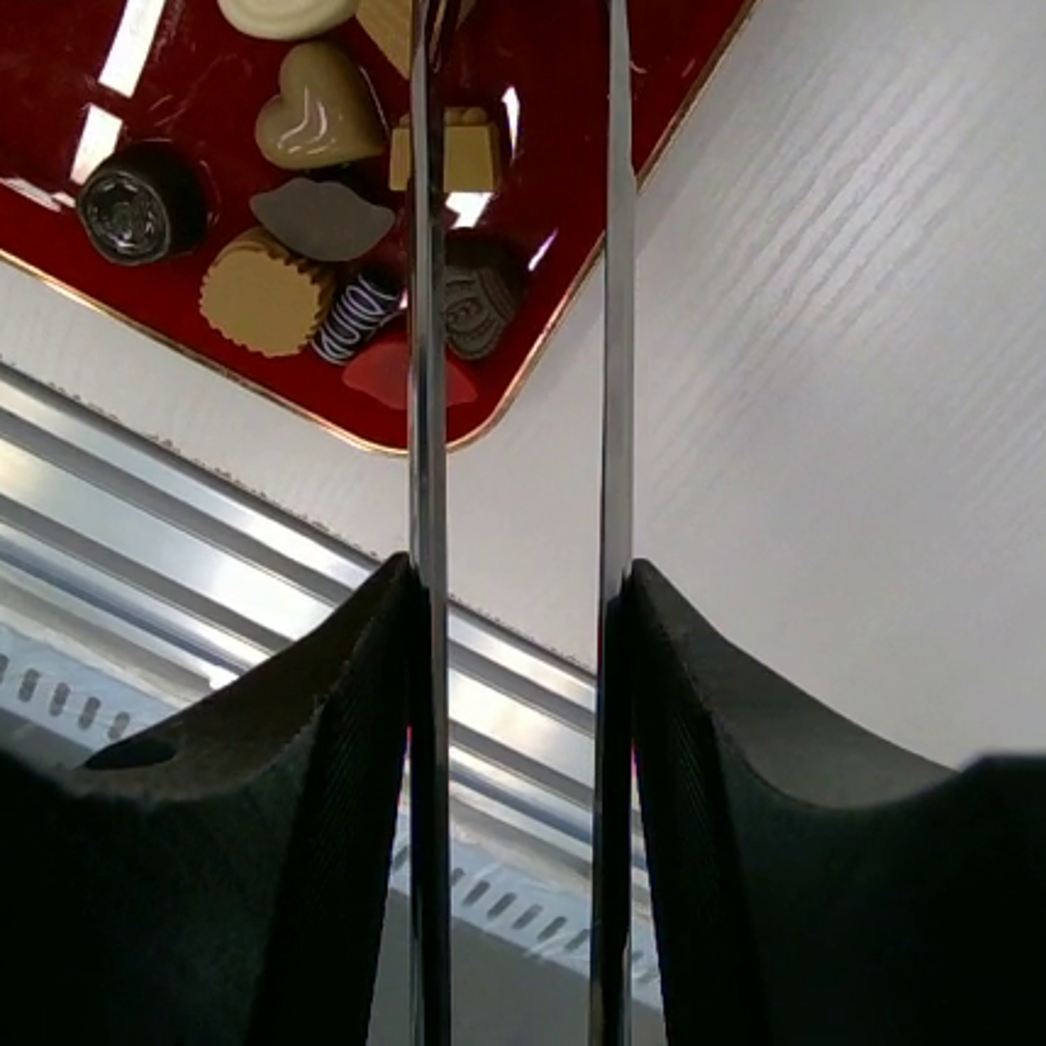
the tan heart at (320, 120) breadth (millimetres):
26
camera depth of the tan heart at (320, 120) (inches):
8
